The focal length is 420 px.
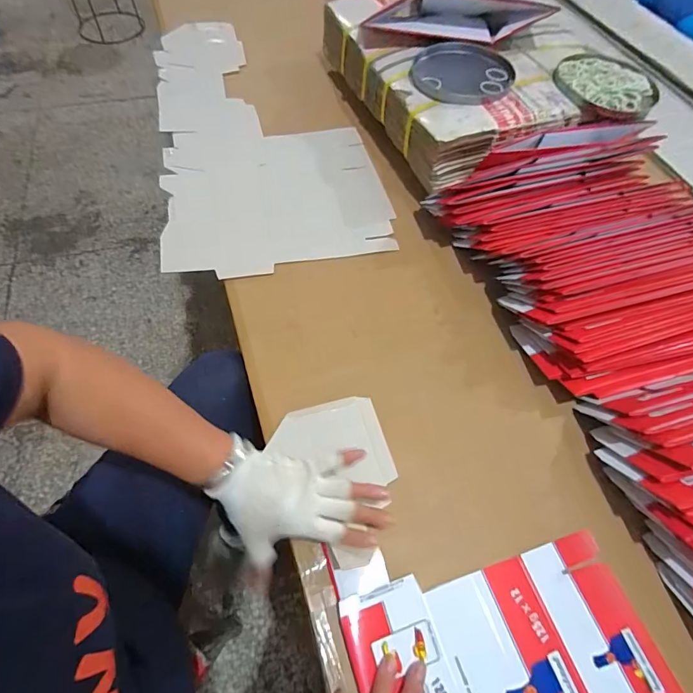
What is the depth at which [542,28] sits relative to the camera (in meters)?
0.819

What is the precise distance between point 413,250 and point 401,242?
26 millimetres

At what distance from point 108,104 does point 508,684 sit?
108.98 inches

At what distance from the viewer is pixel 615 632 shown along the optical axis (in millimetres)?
427

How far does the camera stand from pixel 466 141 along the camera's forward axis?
65.4cm

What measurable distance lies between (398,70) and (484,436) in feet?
2.113

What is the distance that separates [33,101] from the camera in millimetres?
2096

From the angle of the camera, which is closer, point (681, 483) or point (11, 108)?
point (681, 483)

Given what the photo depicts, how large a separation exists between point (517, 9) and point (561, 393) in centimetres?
69.3

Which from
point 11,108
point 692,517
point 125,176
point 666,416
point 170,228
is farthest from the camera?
point 11,108

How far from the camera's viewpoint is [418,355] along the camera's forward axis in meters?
0.569

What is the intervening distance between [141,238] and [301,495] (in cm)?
154.0

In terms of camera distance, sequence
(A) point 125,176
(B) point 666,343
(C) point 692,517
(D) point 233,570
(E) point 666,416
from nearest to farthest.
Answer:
(C) point 692,517 < (E) point 666,416 < (B) point 666,343 < (D) point 233,570 < (A) point 125,176

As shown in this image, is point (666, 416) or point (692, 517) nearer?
point (692, 517)

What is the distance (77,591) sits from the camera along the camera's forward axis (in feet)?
0.738

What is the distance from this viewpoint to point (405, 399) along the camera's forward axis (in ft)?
1.762

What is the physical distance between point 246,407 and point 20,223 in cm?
174.6

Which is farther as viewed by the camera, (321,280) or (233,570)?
(233,570)

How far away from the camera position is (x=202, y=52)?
0.951 meters

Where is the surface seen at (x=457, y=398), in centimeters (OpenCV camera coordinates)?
(14.3, 6.9, 54.6)

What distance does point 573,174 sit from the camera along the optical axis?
66.6cm

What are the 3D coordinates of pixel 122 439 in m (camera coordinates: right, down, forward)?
(-0.194, 0.080, 0.351)

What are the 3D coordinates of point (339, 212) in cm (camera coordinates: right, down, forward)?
(-1.2, -22.6, 71.1)
